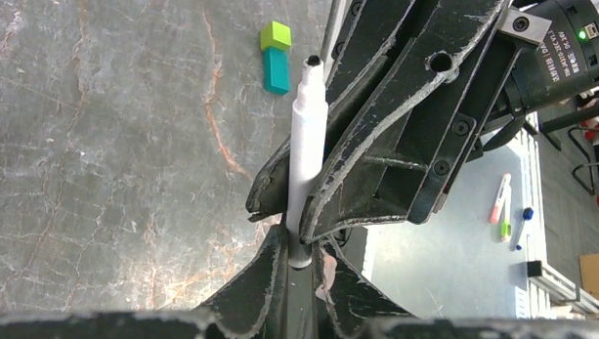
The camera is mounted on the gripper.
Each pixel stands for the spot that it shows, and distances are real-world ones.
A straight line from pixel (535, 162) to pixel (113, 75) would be eight hundred forty-seven millimetres long.
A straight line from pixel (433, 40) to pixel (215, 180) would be two hundred eighty-six millimetres long.
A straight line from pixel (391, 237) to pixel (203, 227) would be two hundred fifty-five millimetres long.
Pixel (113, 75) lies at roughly three hundred sixty-eight millimetres from the camera.
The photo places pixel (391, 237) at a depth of five hundred thirty-one millimetres.
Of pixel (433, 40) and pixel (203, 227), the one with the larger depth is pixel (203, 227).
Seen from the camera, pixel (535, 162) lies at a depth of eight hundred eighty-nine millimetres.
